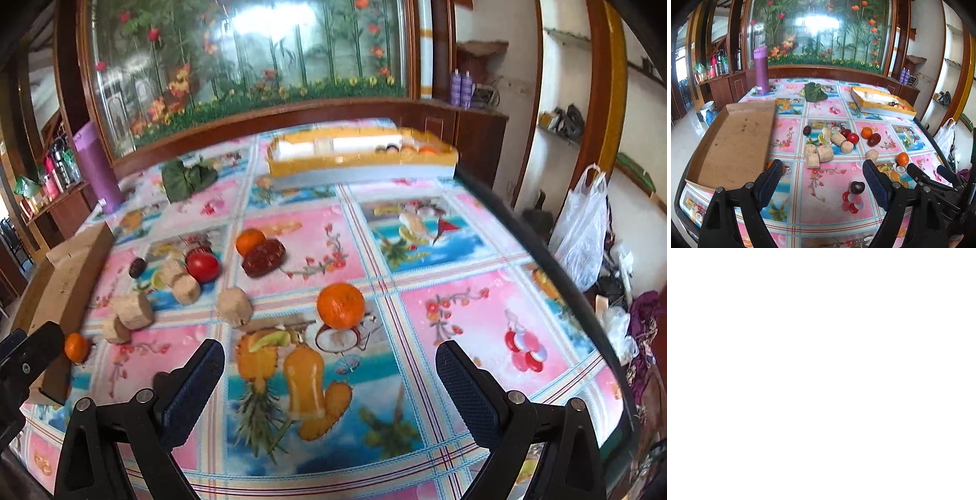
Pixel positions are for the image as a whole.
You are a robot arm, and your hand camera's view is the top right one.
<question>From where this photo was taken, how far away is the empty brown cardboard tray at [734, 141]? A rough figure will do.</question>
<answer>Roughly 0.24 m.</answer>
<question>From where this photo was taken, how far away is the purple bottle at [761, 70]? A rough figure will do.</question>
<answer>Roughly 0.41 m.</answer>
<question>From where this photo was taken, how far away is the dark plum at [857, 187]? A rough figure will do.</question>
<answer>Roughly 0.18 m.</answer>
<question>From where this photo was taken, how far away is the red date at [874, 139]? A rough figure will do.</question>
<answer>Roughly 0.28 m.</answer>
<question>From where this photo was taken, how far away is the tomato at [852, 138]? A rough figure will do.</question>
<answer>Roughly 0.27 m.</answer>
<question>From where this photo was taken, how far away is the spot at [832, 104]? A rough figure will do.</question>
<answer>Roughly 0.44 m.</answer>
